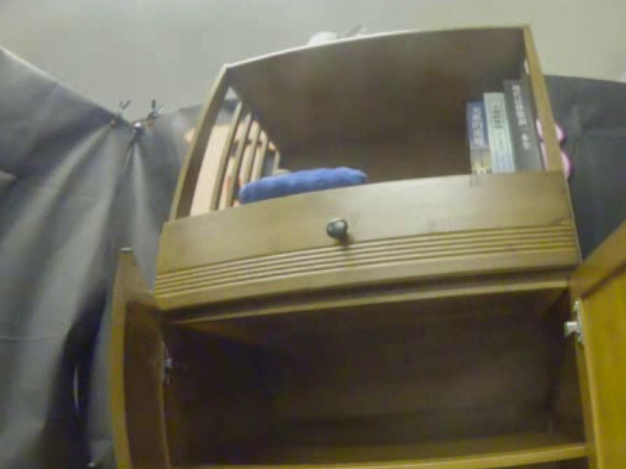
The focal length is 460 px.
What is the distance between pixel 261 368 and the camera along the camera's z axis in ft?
2.660

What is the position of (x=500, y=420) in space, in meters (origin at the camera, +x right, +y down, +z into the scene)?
(0.318, 0.373, 0.676)

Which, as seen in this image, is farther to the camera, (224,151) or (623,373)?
(224,151)

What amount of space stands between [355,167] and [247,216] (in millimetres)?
509

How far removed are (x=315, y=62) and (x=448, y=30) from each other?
0.832 ft

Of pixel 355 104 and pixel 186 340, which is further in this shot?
pixel 355 104

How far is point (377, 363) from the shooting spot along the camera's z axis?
772mm

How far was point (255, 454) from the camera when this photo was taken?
22.14 inches

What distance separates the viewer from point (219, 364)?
0.682 metres

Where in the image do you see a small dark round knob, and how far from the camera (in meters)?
[338, 231], 0.519 meters

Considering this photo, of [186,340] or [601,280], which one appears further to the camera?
[186,340]

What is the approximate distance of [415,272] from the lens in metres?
0.475

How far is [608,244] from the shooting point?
0.319 metres

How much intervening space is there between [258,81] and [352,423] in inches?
30.37

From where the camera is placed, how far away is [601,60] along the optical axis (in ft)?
6.406

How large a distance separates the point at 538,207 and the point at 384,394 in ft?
1.567

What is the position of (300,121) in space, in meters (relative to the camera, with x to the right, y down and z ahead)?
(-0.049, -0.288, 1.007)

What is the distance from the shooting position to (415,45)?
0.778 metres
